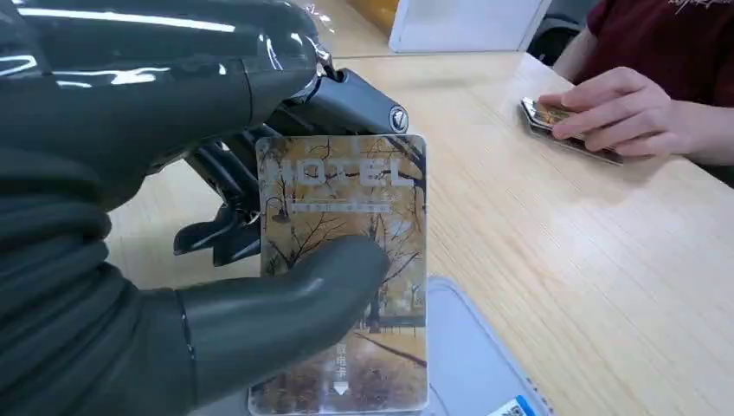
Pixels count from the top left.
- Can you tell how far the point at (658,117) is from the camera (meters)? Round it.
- Roughly 0.34m
